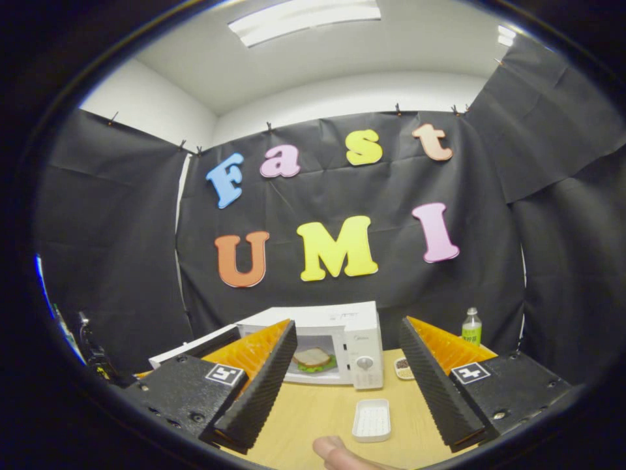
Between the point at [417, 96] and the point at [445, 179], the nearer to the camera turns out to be the point at [445, 179].
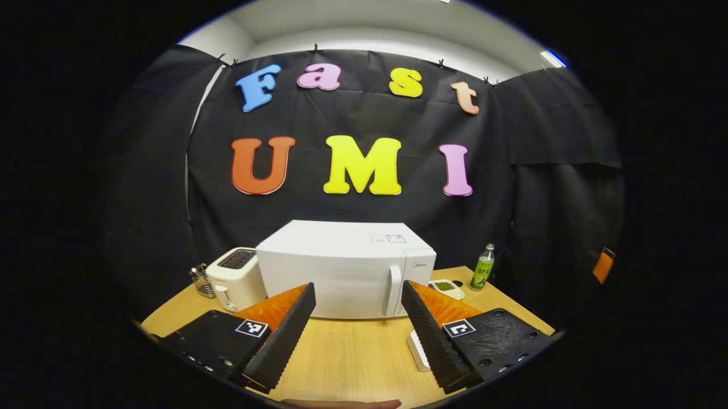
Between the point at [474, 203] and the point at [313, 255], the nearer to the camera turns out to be the point at [313, 255].
